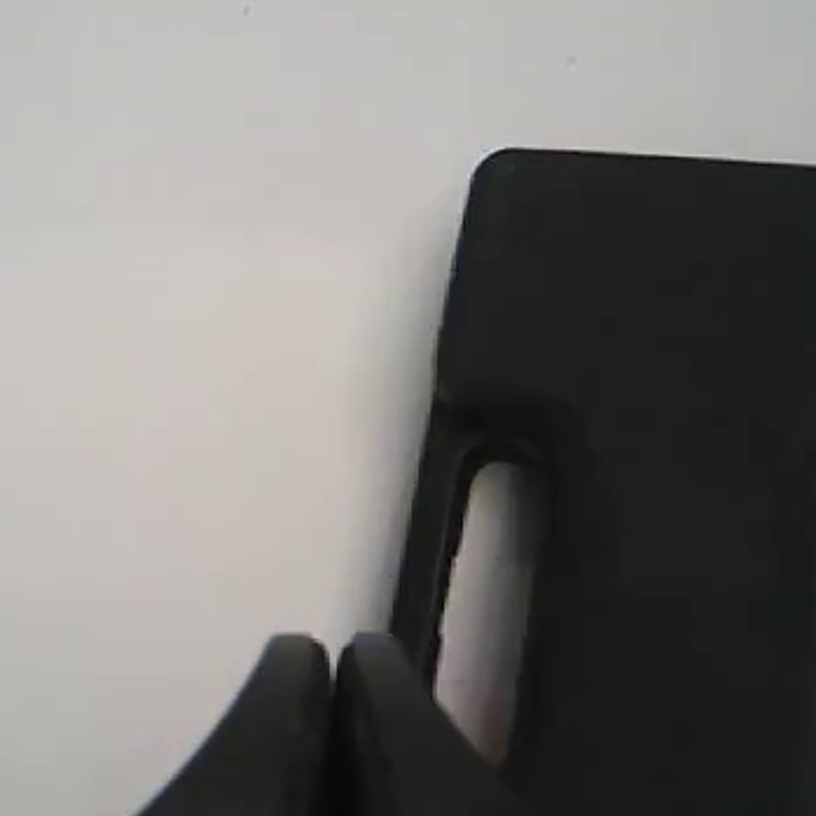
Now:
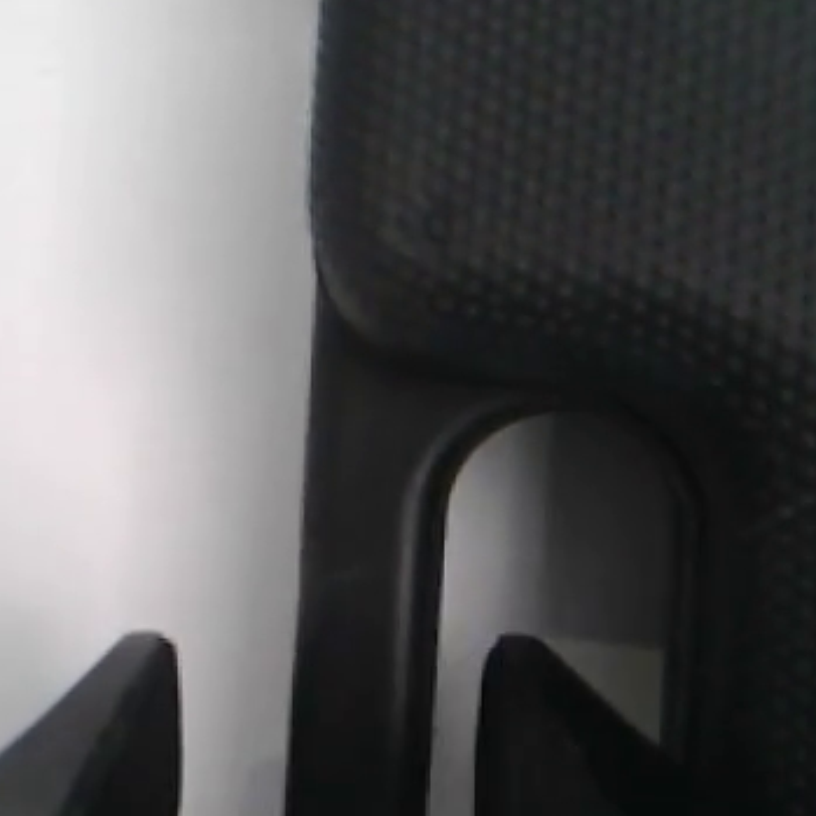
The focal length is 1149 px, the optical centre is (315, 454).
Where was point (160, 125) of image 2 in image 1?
[144, 274]
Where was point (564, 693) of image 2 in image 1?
on the gripper
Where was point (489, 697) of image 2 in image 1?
on the gripper
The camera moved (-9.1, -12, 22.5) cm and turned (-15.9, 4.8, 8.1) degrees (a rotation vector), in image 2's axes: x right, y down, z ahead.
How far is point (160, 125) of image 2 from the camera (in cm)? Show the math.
Match in image 1: (144, 274)
Lens distortion: small
Without the rotation = (144, 274) rotated by (15.9, -4.8, -8.1) degrees = (-26, -46)
Disparity in x = -26 − 160 = -186 px
Pixels from centre = -26 − 315 = -341 px
Depth = (focal length × move right − pixels from centre × move ahead) / disparity = (1149 × (-9.1) − (-341) × 22.5) / (-186) = (-10455.9 − (-7672.5)) / (-186) = -2783.4 / (-186) = 15.0 cm
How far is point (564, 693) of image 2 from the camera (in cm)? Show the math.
Match in image 1: it moves with the camera, so can't triangulate
Depth by eye ≈ 10.1 cm
